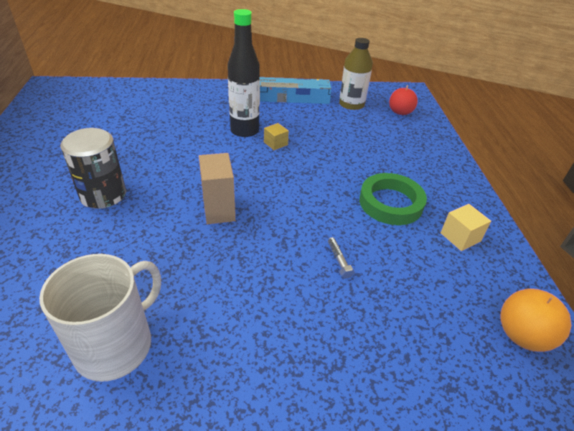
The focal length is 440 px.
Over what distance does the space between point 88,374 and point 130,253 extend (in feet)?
0.634

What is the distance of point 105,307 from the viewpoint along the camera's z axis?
543mm

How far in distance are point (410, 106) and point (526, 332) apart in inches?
22.28

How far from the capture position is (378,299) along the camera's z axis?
1.967 ft

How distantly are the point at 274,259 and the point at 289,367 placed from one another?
0.171 meters

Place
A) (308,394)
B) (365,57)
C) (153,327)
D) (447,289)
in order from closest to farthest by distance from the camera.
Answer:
(308,394) → (153,327) → (447,289) → (365,57)

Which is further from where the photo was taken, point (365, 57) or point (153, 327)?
point (365, 57)

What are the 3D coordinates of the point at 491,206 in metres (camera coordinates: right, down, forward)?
(0.357, -0.016, 0.759)

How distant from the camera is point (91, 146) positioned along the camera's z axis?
641 millimetres

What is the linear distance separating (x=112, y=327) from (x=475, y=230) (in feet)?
1.691

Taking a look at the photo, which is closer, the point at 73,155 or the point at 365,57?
the point at 73,155

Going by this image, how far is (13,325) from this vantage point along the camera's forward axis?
0.542m

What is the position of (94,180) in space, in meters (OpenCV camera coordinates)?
(-0.293, -0.053, 0.661)

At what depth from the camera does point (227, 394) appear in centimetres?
49.2

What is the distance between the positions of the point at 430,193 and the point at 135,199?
0.511 meters

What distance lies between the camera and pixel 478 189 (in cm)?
79.3

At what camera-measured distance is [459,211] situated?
676 millimetres

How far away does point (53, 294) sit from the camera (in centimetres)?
46.5

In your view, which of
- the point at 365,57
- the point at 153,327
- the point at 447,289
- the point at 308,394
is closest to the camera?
the point at 308,394

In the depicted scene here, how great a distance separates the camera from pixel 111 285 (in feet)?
1.700

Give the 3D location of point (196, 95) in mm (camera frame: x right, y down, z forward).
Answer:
(-208, -275, 996)

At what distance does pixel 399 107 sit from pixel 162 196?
54.0cm
